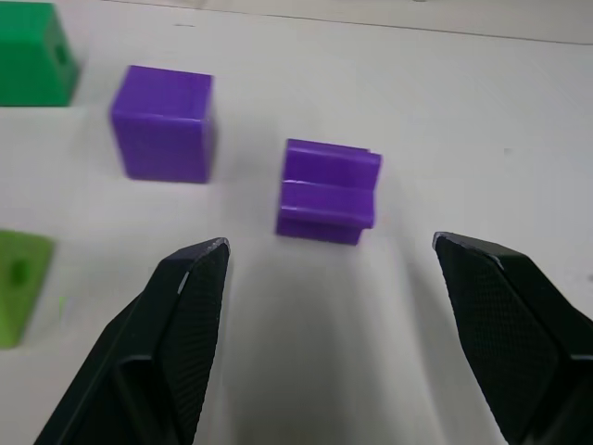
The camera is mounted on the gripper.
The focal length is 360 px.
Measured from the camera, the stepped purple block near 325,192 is 12.1 centimetres away.
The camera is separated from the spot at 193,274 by 7.3 centimetres.
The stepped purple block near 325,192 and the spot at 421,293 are 4.8 centimetres apart.
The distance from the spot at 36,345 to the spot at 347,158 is 10.4 centimetres.
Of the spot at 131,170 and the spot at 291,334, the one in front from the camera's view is the spot at 291,334.
